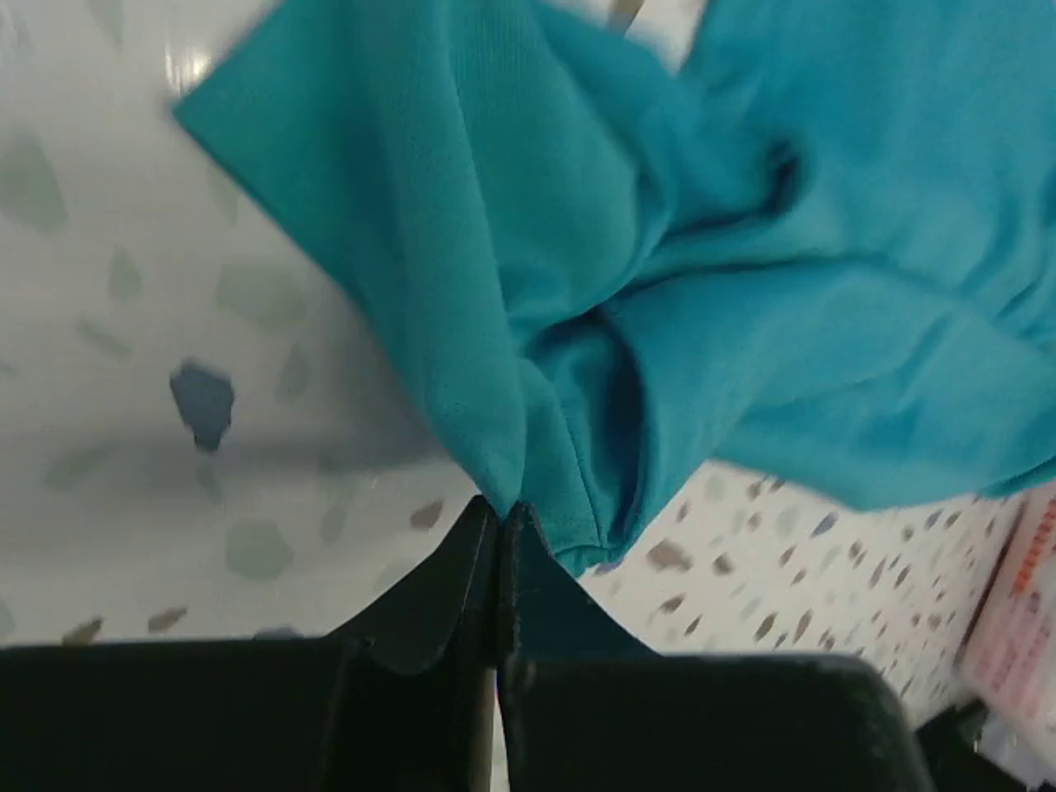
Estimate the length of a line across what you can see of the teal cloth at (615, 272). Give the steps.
Actual size ≈ 14.0 cm
Opposite edges: (615, 33), (615, 558)
Size in the image = 558 - 33 = 525 px
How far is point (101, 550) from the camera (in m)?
0.14
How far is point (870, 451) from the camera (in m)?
0.29
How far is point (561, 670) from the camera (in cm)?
3.2
